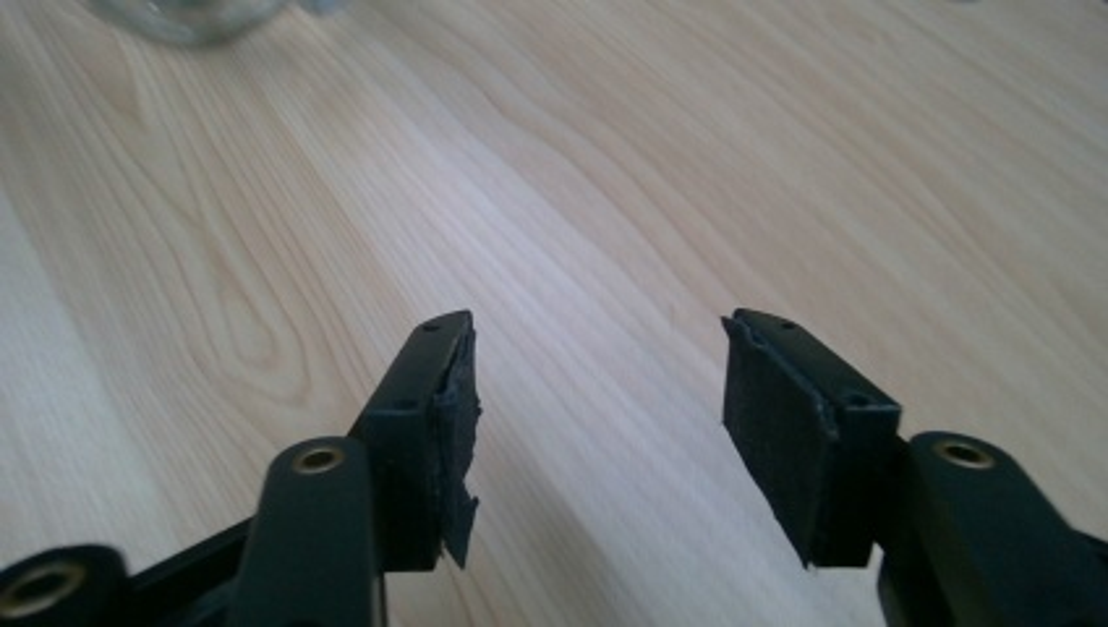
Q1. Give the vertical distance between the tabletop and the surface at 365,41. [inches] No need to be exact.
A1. Its height is 0 inches.

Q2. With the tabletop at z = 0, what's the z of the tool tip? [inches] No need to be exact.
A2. I'd estimate 2 inches.

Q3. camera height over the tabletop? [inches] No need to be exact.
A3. The camera is at 6 inches.

